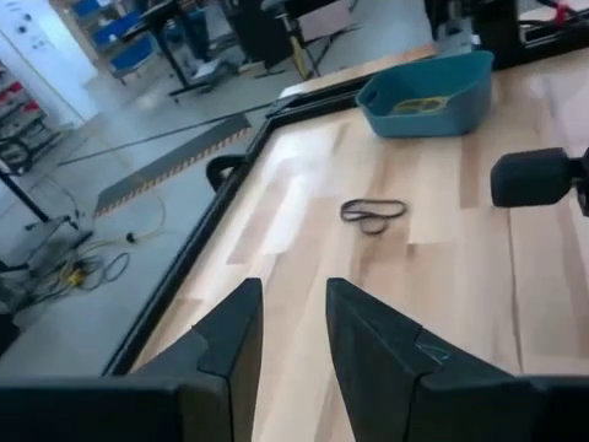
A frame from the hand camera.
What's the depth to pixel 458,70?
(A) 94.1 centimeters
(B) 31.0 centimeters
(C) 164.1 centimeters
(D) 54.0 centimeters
D
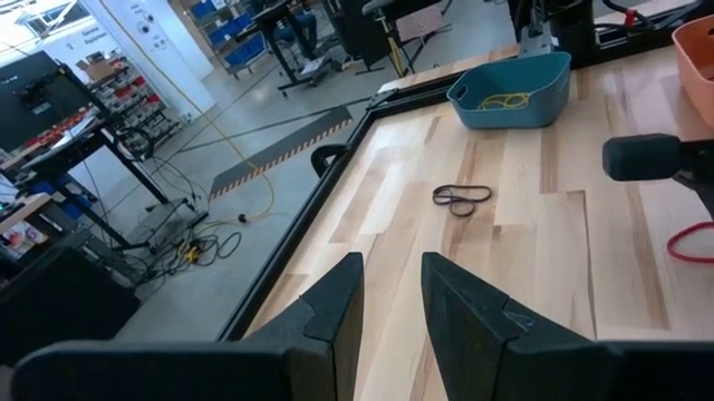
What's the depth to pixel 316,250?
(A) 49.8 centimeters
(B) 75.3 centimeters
A
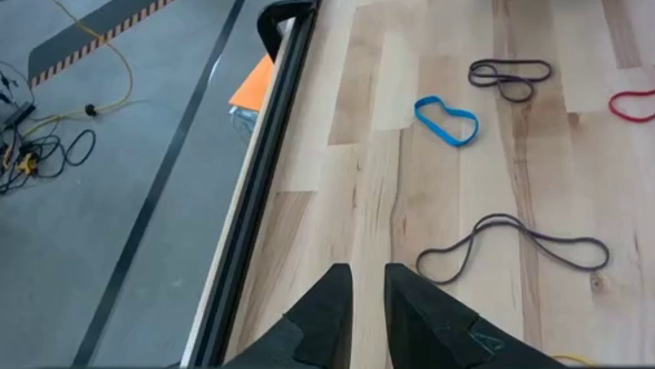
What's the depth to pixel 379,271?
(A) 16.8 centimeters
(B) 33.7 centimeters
B
